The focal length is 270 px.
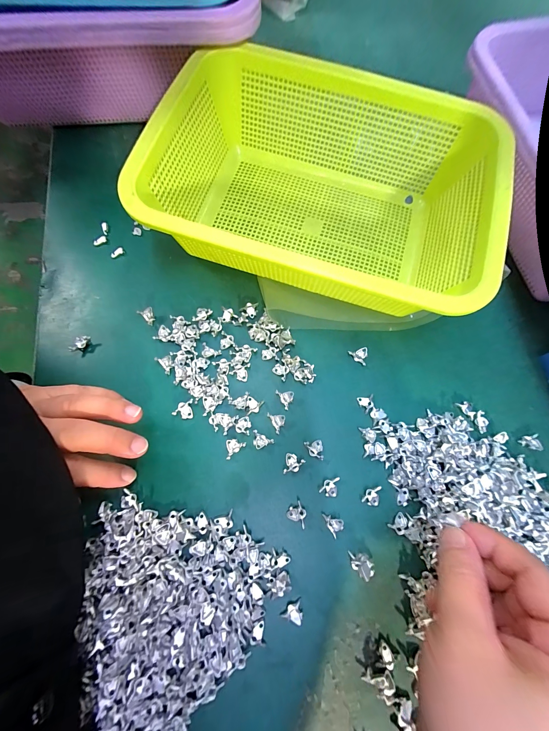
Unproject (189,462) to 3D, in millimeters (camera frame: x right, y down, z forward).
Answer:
(-67, 76, 210)

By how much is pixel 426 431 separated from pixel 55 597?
0.862 ft

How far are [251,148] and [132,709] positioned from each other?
46.2 centimetres

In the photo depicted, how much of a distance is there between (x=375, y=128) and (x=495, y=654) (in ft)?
1.180

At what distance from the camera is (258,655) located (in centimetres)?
18.0

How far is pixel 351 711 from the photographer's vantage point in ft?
0.570

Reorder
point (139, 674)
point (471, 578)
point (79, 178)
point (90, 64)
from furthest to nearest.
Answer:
point (79, 178) → point (90, 64) → point (139, 674) → point (471, 578)

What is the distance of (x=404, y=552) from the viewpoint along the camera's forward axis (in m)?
0.199

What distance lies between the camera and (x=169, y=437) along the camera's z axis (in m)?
0.213

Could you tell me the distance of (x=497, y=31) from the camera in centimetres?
23.1

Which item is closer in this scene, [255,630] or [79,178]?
[255,630]

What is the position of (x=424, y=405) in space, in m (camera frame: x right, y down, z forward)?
(0.127, 0.034, 0.227)

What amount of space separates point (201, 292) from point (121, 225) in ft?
0.342

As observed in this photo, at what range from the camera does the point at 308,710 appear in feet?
0.570

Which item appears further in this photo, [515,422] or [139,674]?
[515,422]

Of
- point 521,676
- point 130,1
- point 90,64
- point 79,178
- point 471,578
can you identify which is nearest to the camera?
point 521,676

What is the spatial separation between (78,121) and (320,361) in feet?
1.160

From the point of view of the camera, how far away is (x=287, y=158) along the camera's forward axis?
0.281m

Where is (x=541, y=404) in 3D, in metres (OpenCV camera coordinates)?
(0.232, 0.034, 0.231)

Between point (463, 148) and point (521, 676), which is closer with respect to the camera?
point (521, 676)

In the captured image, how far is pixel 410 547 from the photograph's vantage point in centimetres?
20.0

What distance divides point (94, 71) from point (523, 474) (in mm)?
485

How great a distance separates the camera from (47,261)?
0.245 meters
